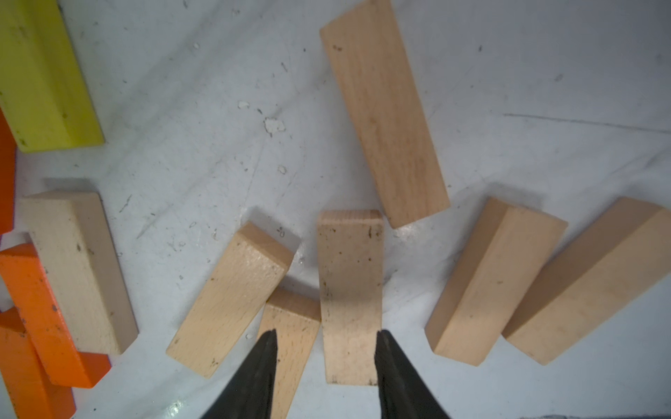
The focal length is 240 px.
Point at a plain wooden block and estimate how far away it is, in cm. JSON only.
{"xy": [362, 39], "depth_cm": 8.0}
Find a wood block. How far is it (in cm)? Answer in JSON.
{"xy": [516, 234], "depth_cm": 9.3}
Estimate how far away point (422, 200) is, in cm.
9.4
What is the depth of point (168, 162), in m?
0.113
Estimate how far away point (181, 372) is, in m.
0.155
